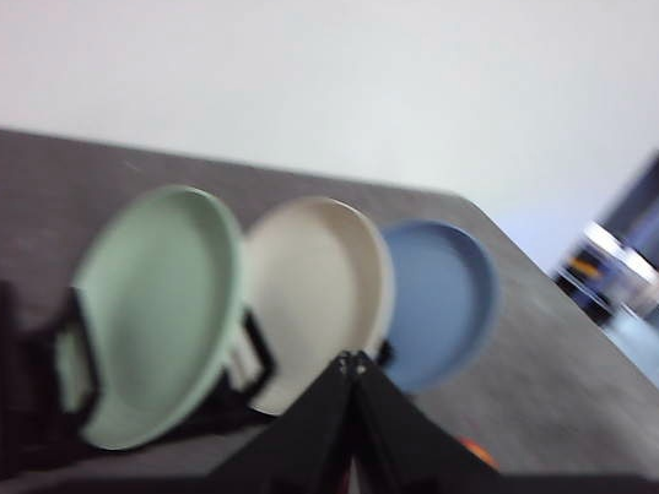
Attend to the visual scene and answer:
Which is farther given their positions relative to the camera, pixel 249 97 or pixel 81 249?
pixel 249 97

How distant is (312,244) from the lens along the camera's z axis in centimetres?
53.6

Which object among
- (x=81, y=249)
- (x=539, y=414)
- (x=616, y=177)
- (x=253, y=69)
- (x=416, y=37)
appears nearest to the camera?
(x=81, y=249)

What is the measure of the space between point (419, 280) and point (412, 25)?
0.443 m

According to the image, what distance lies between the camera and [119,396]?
43.0 centimetres

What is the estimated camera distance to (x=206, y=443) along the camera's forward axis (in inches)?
18.83

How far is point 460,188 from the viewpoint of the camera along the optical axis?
1138 mm

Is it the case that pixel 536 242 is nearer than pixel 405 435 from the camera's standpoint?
No

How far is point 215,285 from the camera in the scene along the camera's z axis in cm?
40.7

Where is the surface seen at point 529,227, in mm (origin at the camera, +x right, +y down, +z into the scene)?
(479, -47, 1320)

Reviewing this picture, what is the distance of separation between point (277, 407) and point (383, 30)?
589 mm

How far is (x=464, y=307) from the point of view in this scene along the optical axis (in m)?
0.562

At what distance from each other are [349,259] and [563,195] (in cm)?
96.7

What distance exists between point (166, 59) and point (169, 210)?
1.170 feet

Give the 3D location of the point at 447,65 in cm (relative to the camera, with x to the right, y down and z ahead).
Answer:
(19.4, -29.9, 92.0)

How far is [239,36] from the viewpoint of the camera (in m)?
0.745

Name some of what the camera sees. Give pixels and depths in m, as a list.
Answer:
- green plate (160, 313): 0.445 m

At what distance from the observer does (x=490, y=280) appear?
0.555 meters
